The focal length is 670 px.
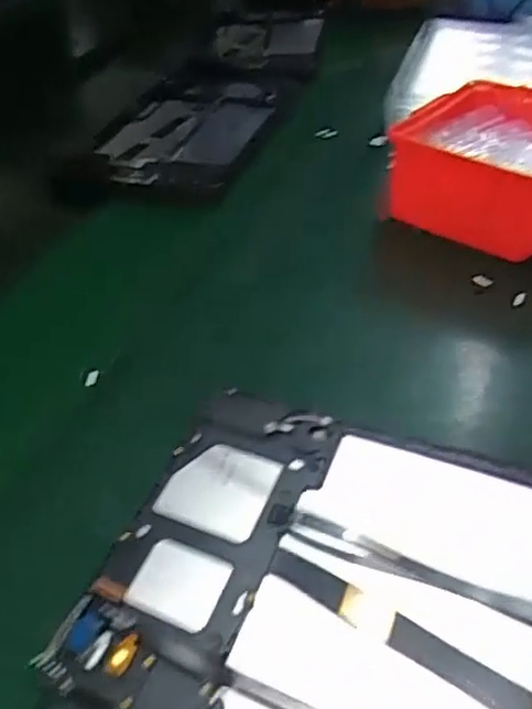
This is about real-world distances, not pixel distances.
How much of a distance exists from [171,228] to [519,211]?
23.7 cm

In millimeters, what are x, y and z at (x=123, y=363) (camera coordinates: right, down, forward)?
(-96, 6, 446)

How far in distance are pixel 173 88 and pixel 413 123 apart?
0.33 m

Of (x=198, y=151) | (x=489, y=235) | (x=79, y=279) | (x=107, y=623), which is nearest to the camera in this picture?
(x=107, y=623)

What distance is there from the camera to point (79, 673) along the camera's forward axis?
0.23 meters

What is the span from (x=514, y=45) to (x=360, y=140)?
238mm

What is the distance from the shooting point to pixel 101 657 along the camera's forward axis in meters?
0.23

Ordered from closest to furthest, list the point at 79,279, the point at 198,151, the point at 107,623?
the point at 107,623, the point at 79,279, the point at 198,151

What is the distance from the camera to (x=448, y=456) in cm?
30.2

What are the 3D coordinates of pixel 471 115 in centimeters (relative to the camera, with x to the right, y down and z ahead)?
(14.7, -17.3, 49.0)

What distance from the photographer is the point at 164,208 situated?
511mm

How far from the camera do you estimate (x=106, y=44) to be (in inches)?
42.00

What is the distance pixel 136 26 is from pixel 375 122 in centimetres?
59.6

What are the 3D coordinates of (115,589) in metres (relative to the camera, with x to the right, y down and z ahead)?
(-0.056, 0.087, 0.251)

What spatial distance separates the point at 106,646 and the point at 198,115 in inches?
20.43

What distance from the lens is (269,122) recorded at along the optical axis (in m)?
0.60

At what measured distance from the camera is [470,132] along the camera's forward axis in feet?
1.58

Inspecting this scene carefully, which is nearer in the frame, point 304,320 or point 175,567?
point 175,567

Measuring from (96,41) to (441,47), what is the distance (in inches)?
23.83

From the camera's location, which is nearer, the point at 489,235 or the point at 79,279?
the point at 489,235

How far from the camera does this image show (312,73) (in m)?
0.70

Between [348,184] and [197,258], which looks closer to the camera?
[197,258]

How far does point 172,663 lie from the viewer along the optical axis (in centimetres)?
23.5
